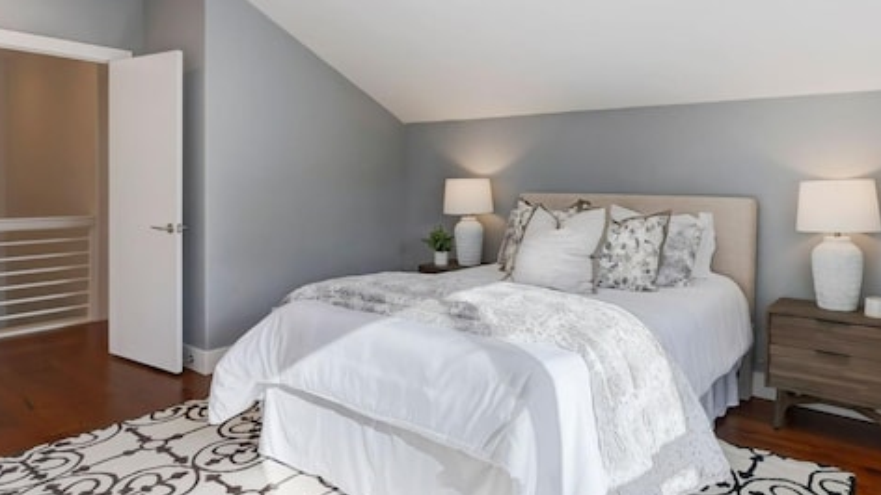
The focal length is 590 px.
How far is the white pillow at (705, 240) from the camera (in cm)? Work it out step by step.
Edges: (707, 211), (703, 278)
Actual size ≈ 39.1 cm
Size in the image = √((707 − 703)² + (278 − 211)²) = 67 px
Distance from the camera = focal length × actual size / size in the image = 590 × 39.1 / 67 = 344.3 cm
